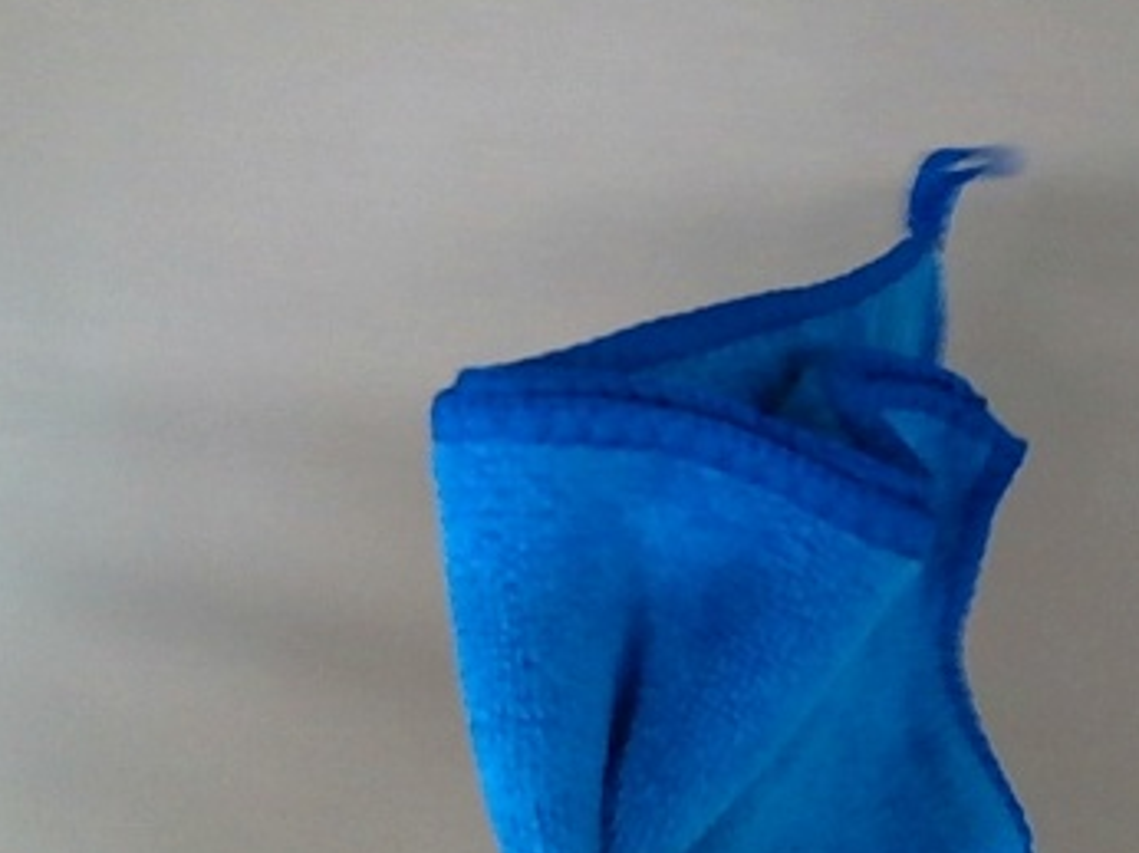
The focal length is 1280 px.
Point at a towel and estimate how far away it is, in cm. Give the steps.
Position in the image: (715, 512)
Opposite edges: (456, 626), (966, 609)
Size in the image = √((966 − 456)² + (626 − 609)²) = 510 px
True size ≈ 6.4 cm
Depth = focal length × true size / size in the image = 1280 × 6.4 / 510 = 16.1 cm
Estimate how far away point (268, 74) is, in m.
0.499
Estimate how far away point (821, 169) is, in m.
0.386
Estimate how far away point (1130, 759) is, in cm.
37.4
